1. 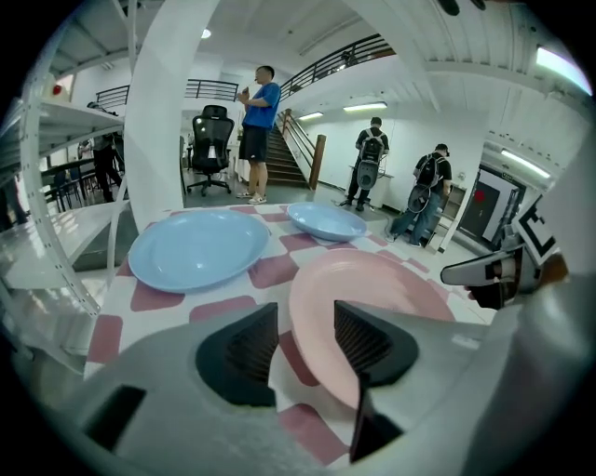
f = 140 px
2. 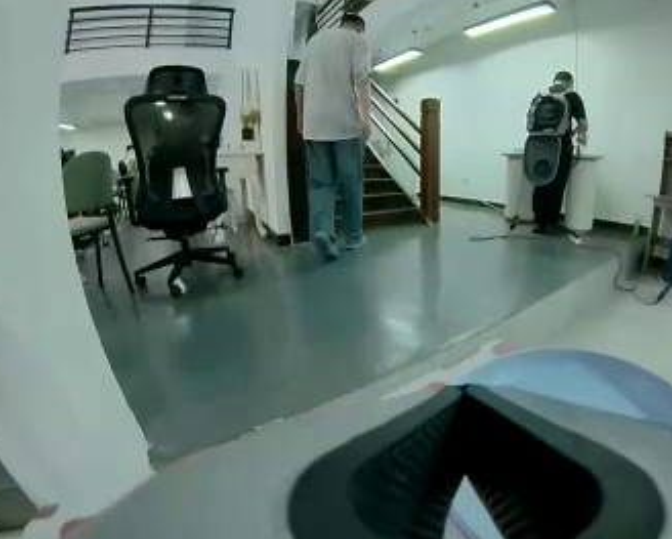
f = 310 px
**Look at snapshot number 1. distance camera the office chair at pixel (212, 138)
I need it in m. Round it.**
1.4 m

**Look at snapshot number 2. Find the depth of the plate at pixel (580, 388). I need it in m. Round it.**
0.3 m

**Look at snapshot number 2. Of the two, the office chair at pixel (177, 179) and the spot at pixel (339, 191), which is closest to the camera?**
The office chair at pixel (177, 179)

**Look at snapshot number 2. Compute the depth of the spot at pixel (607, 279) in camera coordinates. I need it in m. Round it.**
1.5 m

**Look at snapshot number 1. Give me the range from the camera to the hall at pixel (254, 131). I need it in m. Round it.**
1.3 m

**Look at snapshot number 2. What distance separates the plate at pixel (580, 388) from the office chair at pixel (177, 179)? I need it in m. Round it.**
1.8 m

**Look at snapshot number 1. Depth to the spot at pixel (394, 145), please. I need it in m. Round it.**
2.5 m

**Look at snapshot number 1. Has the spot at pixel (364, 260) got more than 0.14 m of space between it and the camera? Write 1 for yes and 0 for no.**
1

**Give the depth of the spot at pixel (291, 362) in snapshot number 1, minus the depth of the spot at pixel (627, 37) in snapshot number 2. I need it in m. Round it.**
-1.4 m

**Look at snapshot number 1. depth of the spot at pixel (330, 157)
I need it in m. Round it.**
4.1 m

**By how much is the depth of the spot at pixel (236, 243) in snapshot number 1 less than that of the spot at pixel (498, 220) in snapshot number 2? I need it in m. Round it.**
2.6 m

